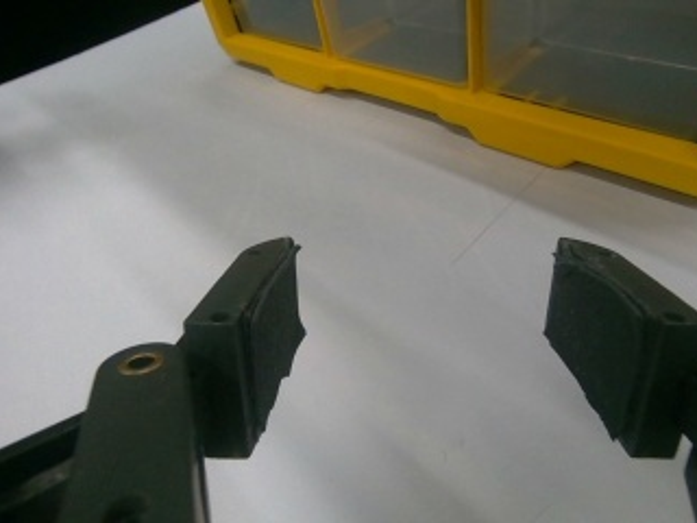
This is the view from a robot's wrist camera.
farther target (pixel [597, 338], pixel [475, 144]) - pixel [475, 144]
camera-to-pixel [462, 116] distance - 262 millimeters
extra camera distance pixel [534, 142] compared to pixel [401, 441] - 78 millimeters
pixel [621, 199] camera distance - 214 millimeters
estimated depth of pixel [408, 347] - 183 millimeters
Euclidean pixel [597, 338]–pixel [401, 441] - 92 millimeters
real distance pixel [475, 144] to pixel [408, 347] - 141 millimeters
